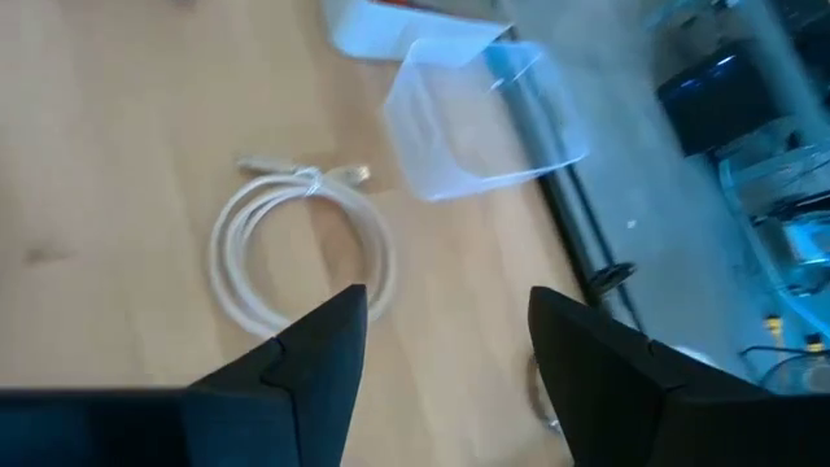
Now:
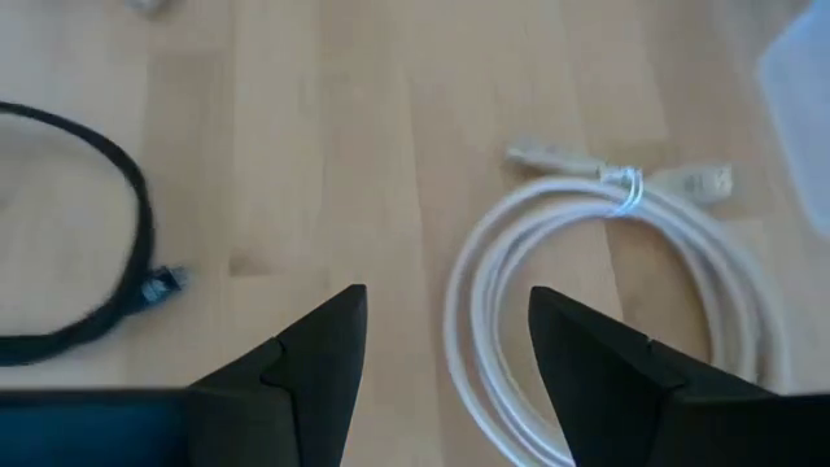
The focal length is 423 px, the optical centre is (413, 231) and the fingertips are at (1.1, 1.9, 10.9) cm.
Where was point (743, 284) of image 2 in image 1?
[377, 228]
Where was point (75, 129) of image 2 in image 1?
out of view
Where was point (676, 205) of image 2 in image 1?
[342, 187]
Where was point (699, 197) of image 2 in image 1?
[352, 182]
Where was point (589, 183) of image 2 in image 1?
[290, 177]
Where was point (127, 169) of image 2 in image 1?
out of view
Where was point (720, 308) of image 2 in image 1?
[368, 241]
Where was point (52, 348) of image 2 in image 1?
out of view
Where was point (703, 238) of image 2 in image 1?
[357, 204]
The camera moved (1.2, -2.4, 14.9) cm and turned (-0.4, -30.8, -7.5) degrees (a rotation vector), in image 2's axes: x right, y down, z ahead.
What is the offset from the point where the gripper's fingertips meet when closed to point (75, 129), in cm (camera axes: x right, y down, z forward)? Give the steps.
Same point in image 1: out of view, so can't triangulate
Depth by eye ≈ 19.1 cm
Right of the camera ≈ -15.4 cm
Down from the camera ≈ -4.7 cm
From the fingertips = (right, down, depth) − fingertips = (-15.4, -4.7, 19.1) − (1.1, 1.9, 10.9) = (-16.5, -6.6, 8.2) cm
Would the fingertips close on that exact spot? no
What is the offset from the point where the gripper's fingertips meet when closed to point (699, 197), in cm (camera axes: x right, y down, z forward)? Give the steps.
Same point in image 1: (352, 182)
Lens distortion: small
Without the rotation = (352, 182) rotated by (0.4, 30.8, 7.5) degrees = (596, 183)
Parallax in x = 596 − 699 = -103 px
Pixels from centre = 596 − 413 = 183 px
Depth = (focal length × move right − pixels from centre × move ahead) / parallax = (423 × 1.2 − 183 × 14.9) / (-103) = (507.6 − 2726.7) / (-103) = -2219.1 / (-103) = 21.5 cm
Right of the camera ≈ 14.7 cm
Down from the camera ≈ -1.7 cm
From the fingertips = (right, down, depth) − fingertips = (14.7, -1.7, 21.5) − (1.1, 1.9, 10.9) = (13.6, -3.6, 10.6) cm
Would the fingertips close on that exact spot? no
